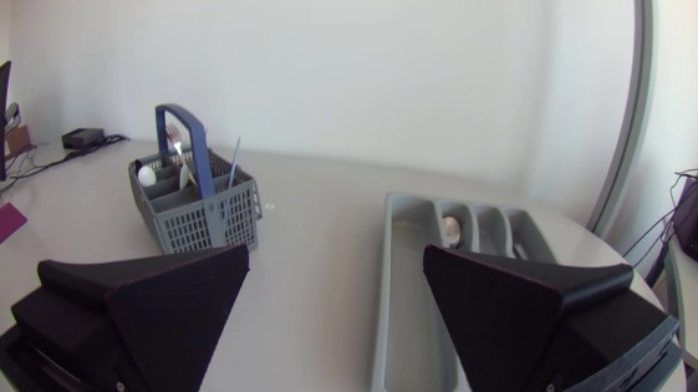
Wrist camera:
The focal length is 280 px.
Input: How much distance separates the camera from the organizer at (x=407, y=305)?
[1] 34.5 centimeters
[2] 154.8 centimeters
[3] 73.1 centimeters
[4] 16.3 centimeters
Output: 1
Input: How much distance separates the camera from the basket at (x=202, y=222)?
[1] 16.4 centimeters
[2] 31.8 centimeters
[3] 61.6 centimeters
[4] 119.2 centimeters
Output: 2
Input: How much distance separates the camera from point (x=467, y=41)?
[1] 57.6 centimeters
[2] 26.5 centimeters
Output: 1
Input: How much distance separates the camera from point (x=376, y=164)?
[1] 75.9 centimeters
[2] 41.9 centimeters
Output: 1
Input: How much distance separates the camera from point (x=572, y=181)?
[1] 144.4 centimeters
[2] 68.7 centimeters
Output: 2
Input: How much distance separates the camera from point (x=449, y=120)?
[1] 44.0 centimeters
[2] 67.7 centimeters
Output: 2
